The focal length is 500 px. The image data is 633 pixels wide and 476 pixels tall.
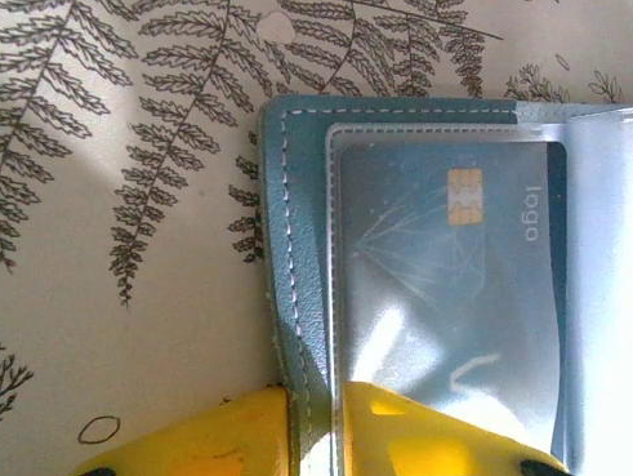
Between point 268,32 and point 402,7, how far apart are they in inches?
1.24

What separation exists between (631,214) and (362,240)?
0.214 ft

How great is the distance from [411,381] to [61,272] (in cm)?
6.7

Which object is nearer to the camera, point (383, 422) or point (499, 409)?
point (383, 422)

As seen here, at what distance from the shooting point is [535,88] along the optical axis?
12.2cm

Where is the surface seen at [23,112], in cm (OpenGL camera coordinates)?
(-4.4, 1.9, -7.3)

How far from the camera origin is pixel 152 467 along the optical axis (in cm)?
6.6

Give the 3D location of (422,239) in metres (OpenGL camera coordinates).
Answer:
(0.020, 0.000, -0.098)

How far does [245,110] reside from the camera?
8.9cm

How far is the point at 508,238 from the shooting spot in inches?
4.21

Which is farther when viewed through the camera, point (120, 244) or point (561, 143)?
point (561, 143)

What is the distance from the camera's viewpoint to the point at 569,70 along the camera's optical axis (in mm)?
127

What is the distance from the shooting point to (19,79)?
0.072 m

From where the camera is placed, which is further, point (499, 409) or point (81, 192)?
point (499, 409)

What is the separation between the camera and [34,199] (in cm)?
7.4

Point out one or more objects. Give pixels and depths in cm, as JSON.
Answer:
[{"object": "blue credit card", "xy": [458, 253], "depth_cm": 10.2}, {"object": "teal card holder", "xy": [292, 239], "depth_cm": 8.6}]

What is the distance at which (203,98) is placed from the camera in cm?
8.5

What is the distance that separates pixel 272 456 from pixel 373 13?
8.3cm
